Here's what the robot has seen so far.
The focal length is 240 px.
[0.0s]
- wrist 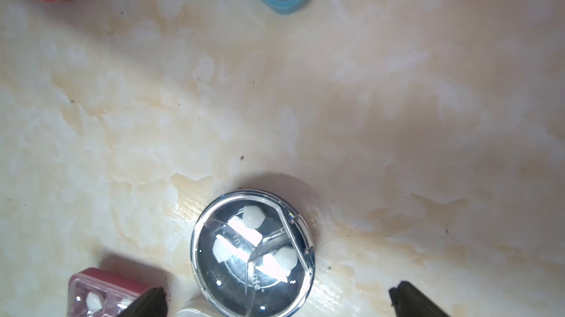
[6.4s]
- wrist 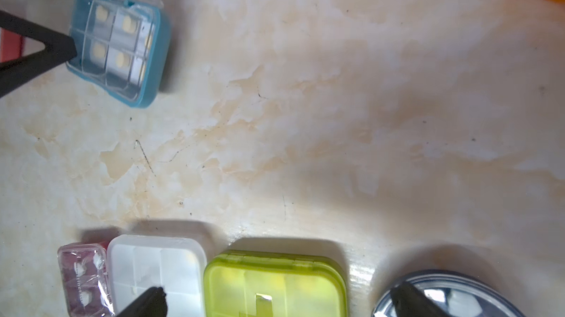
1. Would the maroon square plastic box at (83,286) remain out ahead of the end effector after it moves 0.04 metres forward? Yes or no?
Yes.
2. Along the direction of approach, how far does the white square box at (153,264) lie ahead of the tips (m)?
0.070 metres.
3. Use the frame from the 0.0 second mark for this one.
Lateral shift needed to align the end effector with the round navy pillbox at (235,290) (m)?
0.029 metres to the left.
